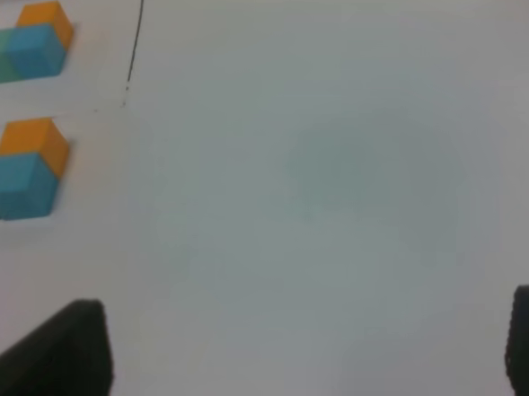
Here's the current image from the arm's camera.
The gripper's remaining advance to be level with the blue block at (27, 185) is 27.5cm.
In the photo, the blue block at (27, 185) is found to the left of the gripper.
